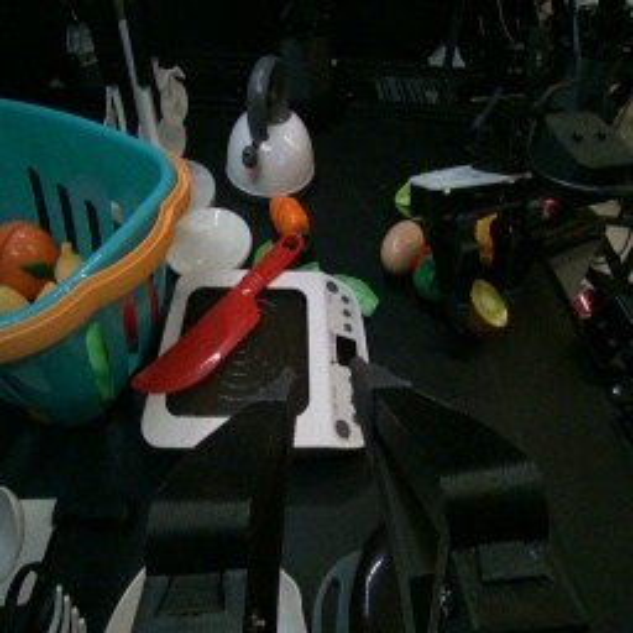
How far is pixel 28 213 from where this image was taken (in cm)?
38.7

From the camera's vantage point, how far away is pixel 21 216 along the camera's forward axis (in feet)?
1.27
